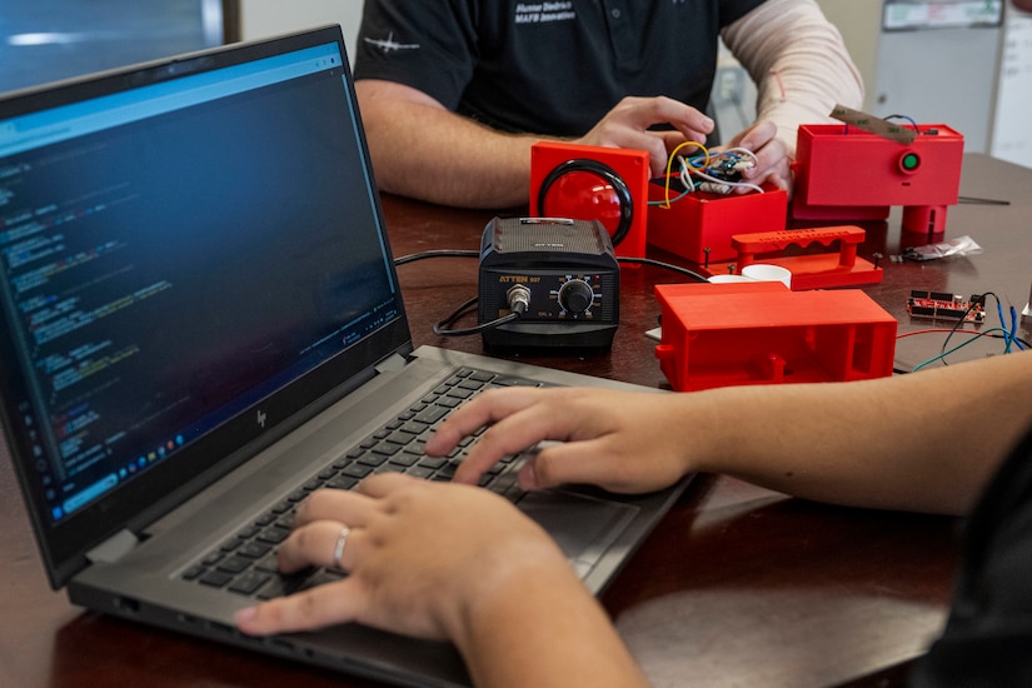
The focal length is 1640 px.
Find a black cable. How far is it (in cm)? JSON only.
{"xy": [663, 265], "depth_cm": 136.7}
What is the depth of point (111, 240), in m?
0.941
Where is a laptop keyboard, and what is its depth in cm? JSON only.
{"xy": [347, 473], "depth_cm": 101.1}
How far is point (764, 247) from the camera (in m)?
1.341
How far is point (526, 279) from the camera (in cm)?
121.5
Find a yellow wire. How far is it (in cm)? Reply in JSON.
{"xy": [671, 165], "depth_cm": 145.9}
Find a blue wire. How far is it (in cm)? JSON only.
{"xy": [960, 348], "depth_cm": 121.2}
